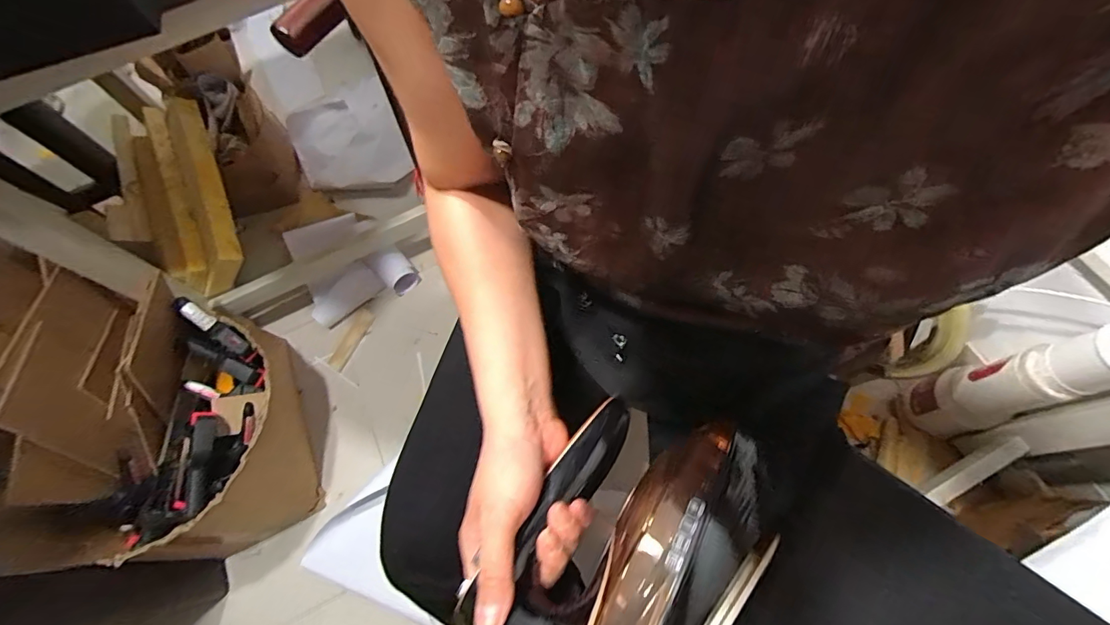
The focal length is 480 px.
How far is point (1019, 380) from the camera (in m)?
0.733
